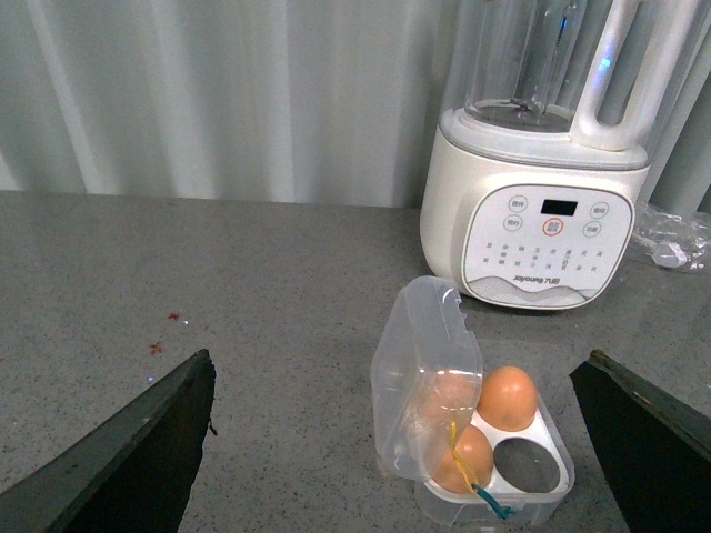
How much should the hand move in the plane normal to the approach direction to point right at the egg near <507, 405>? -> right: 9.5 centimeters and down: 16.0 centimeters
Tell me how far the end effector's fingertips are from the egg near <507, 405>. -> 23.3 centimeters
